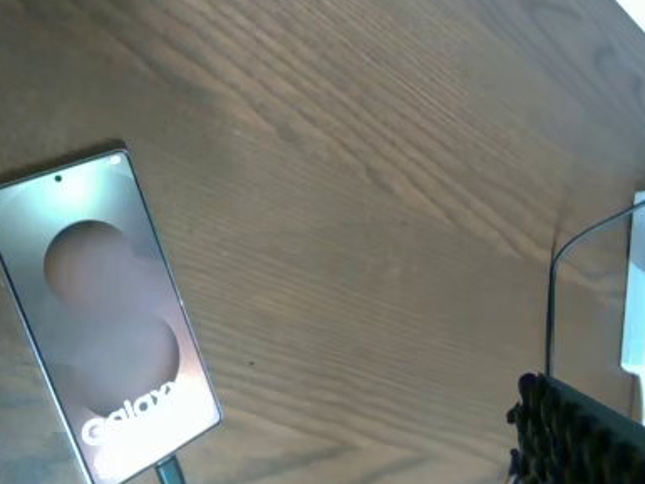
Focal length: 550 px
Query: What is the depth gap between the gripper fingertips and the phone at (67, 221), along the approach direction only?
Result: Looks like 16.9 centimeters.
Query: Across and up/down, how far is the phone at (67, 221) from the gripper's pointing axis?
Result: Go 9.5 centimeters left and 5.1 centimeters down.
